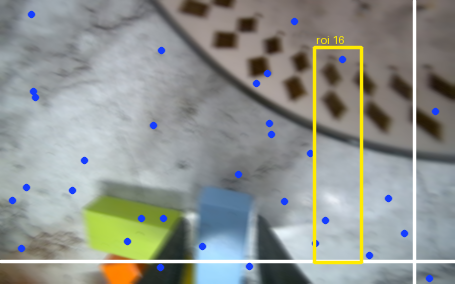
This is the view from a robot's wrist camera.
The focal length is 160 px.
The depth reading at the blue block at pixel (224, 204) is 0.080 m.
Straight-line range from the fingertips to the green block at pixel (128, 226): 0.056 m.
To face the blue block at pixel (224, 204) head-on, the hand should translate 0.001 m right and 0.024 m up.
